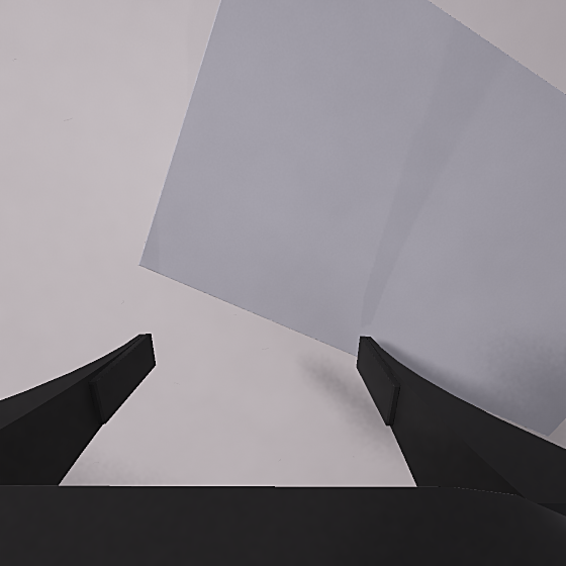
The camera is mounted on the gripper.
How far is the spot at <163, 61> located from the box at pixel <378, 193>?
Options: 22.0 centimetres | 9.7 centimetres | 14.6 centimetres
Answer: 14.6 centimetres
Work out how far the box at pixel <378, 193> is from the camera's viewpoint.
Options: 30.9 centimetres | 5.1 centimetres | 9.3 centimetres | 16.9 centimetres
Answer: 9.3 centimetres
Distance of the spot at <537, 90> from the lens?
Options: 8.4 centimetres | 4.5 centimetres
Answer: 8.4 centimetres
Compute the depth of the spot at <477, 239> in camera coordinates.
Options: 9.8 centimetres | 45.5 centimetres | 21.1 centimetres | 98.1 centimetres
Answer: 9.8 centimetres
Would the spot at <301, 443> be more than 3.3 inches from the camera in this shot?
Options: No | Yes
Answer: Yes
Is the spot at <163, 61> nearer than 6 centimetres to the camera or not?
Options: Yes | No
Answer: No
